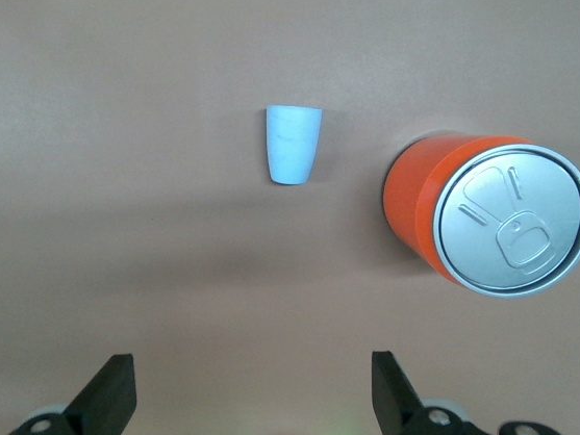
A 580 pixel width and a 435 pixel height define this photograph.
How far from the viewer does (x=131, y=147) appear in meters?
0.609

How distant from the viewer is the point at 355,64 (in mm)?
580

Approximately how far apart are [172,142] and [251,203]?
0.152 m

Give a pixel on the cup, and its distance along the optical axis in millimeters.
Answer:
(294, 147), 546 millimeters

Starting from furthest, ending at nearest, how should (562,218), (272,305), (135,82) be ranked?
(272,305) → (135,82) → (562,218)

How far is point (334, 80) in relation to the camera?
586 millimetres

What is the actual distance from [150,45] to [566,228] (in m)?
0.579

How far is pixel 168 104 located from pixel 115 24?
0.135 metres

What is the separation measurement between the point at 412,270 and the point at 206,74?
43.7cm

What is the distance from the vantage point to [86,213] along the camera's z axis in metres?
0.633

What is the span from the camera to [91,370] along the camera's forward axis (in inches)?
27.31

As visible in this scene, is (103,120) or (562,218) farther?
(103,120)

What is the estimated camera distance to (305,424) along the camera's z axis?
711 millimetres

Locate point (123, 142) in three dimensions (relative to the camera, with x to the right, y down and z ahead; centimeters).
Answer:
(-25.5, -11.6, 60.8)

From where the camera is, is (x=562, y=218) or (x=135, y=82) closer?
(x=562, y=218)

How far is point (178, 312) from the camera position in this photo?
2.190ft

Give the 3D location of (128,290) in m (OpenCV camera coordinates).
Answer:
(-0.267, 0.121, 0.660)

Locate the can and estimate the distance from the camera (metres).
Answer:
[415, 203], 0.463 metres

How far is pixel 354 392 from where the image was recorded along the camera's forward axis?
0.696 m
